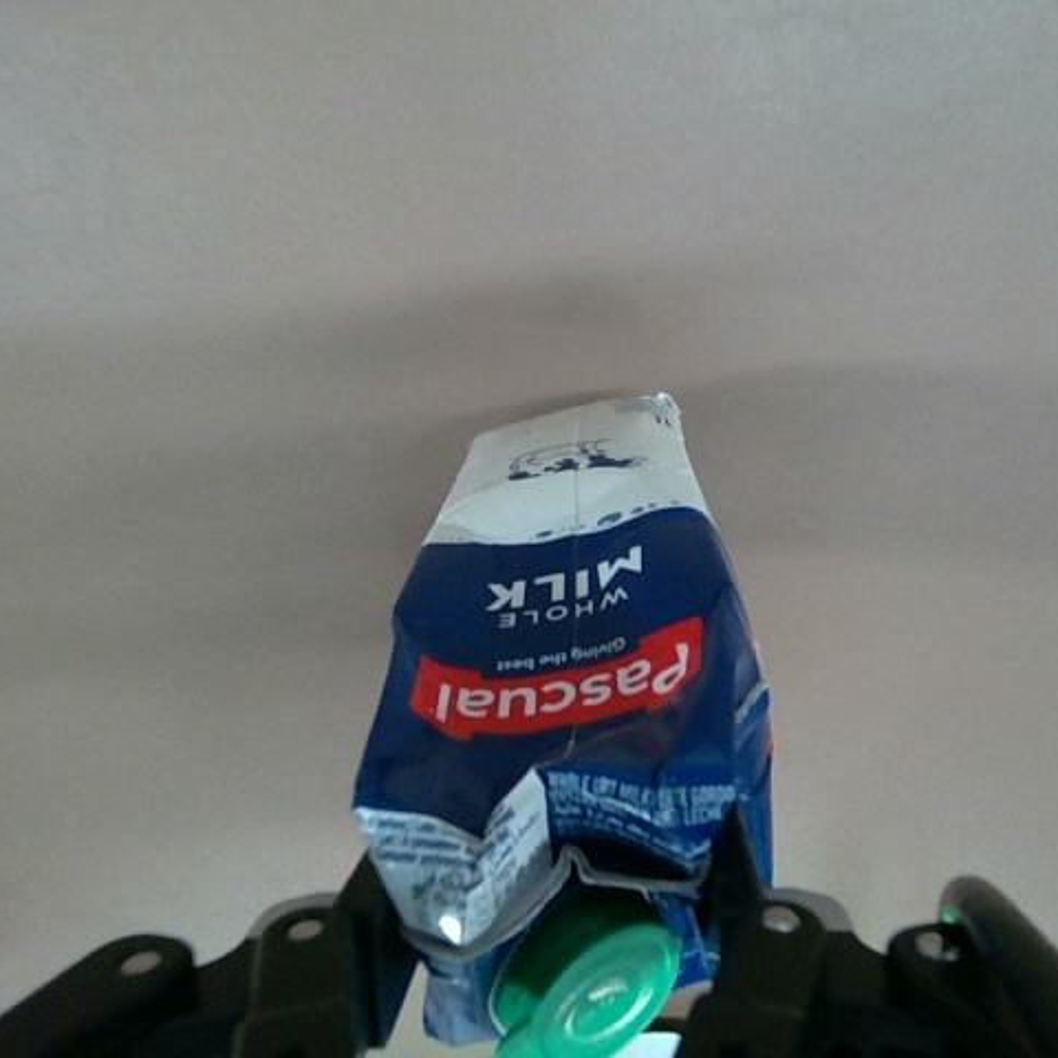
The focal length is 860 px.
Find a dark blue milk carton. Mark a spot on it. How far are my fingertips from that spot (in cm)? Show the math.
Where the fingertips would meet: at (563, 843), depth ≈ 16.4 cm
Dark blue milk carton: at (567, 737), depth ≈ 12.5 cm
Forward = object depth - fingertip depth = 12.5 - 16.4 = -3.9 cm
Right of the fingertips ≈ 0.3 cm
Down from the fingertips ≈ -3.0 cm
Total distance = sqrt(forward^2 + right^2 + down^2) = sqrt((-3.9)^2 + 0.3^2 + (-3.0)^2) = 4.9 cm
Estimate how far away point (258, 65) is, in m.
0.333
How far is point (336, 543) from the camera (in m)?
0.418
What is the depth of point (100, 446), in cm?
40.6
